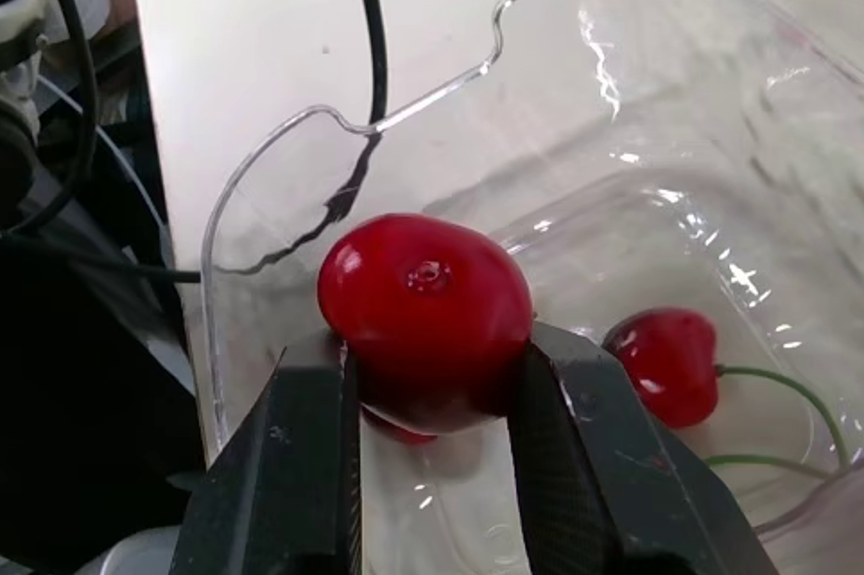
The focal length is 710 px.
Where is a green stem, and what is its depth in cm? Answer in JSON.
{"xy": [721, 371], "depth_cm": 19.2}
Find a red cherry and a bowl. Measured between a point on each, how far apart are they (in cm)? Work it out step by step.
Red cherry: at (423, 296), depth ≈ 8.5 cm
Bowl: at (655, 138), depth ≈ 23.4 cm
Difference in the image plane ≈ 10.3 cm
Depth difference = 23.4 - 8.5 = 14.9 cm
Total distance = √(difference in the image plane² + depth difference²) = √(10.3² + 14.9²) = 18.1 cm
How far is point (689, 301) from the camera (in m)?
0.209
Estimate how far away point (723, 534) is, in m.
0.059
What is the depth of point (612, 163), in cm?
24.1
